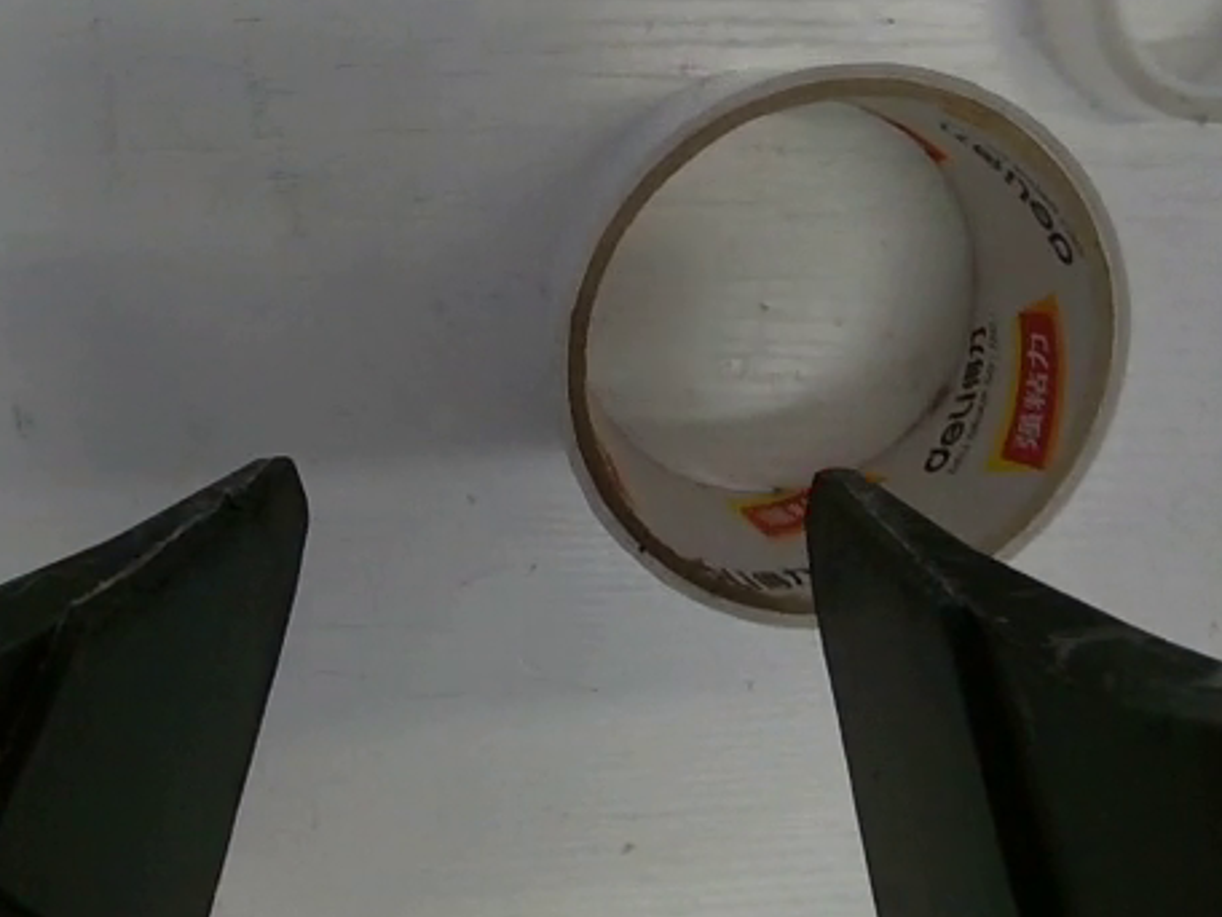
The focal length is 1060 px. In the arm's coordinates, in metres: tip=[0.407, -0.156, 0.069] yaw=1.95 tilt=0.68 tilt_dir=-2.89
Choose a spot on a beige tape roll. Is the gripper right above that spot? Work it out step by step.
Beige tape roll: at (1011, 400)
Going straight down, the gripper lands at: (535, 402)
Offset right in the picture ≈ 0.079 m
Offset up in the picture ≈ 0.005 m
Picture right, in the arm's axes = (cos(yaw), sin(yaw)) = (cos(1.95), sin(1.95)) = (-0.370, 0.929)
Picture up, in the arm's axes = (-sin(yaw), cos(yaw)) = (-0.929, -0.370)
Move = offset right × picture right + offset up × picture up = 0.079 × (-0.370, 0.929) + 0.005 × (-0.929, -0.370) = (-0.034, 0.072) m
Goal = tip + move = (0.407, -0.156) + (-0.034, 0.072) = (0.373, -0.084) m
Length of the move = √((-0.034)² + 0.072²) = 0.080 m
Lined up (within 0.02 m)? 0.080 ≥ 0.02, so no
